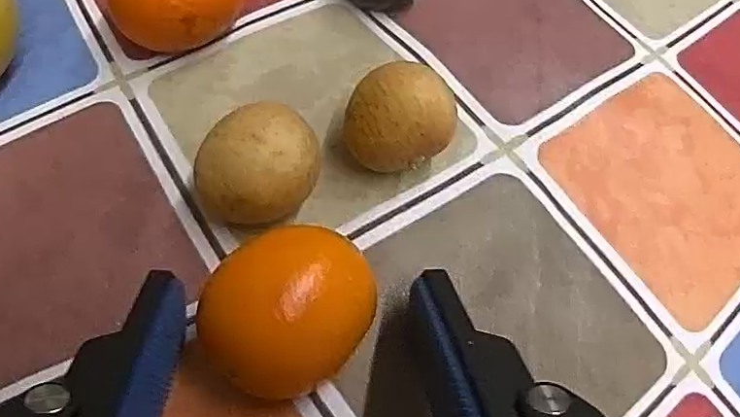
check: width of the small orange at (288, 311) < 2 inches? Return a boolean. True
distance camera the small orange at (288, 311) Roughly 3.9 inches.
